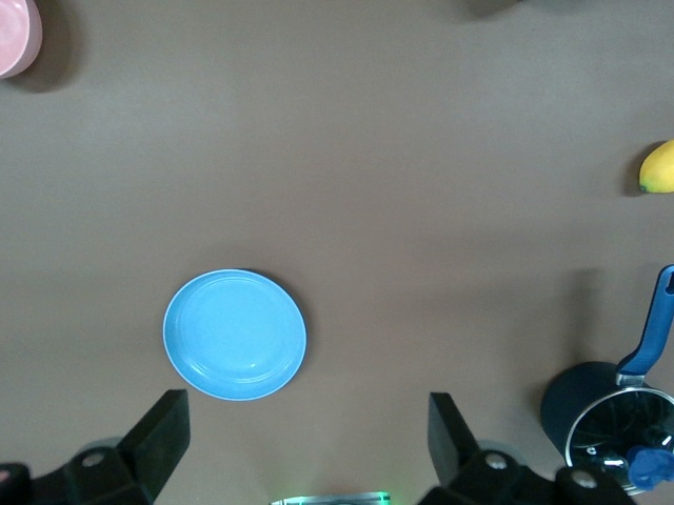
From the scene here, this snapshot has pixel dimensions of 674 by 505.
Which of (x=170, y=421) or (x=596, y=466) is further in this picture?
(x=596, y=466)

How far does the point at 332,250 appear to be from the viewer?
1.845 ft

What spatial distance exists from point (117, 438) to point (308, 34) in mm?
648

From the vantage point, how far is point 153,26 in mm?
493

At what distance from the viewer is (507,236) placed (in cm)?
56.2

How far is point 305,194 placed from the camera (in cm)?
54.3

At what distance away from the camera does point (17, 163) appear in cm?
52.7

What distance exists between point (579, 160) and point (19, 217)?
2.477 feet

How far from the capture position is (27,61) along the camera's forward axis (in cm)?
47.0

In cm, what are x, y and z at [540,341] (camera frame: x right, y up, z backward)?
(29.8, -12.9, -60.0)

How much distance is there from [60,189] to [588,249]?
2.377 ft

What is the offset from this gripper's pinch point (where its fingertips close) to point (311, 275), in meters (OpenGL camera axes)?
(-0.029, 0.030, -0.406)

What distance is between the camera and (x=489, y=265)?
57.1cm

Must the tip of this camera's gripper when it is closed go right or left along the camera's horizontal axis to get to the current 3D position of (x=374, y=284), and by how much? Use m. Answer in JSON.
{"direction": "right", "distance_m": 0.060}

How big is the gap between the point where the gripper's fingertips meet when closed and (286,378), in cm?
43.3

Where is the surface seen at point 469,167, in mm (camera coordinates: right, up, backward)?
(172, 115, -539)

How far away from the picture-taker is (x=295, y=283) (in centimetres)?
57.2

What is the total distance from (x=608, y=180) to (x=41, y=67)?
74.6cm

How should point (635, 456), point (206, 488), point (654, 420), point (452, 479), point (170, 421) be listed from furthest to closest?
1. point (206, 488)
2. point (654, 420)
3. point (635, 456)
4. point (170, 421)
5. point (452, 479)

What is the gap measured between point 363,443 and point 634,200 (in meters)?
0.528

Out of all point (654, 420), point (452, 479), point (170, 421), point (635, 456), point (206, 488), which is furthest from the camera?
point (206, 488)

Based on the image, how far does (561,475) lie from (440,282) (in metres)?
0.486

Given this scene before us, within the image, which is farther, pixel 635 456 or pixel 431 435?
pixel 635 456

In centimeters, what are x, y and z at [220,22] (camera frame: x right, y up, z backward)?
(-14.5, 28.3, -49.3)

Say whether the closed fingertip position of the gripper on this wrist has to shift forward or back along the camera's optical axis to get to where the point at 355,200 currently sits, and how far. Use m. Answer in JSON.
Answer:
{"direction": "forward", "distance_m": 0.383}

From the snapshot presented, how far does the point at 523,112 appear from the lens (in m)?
0.523

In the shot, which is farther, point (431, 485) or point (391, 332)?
point (431, 485)
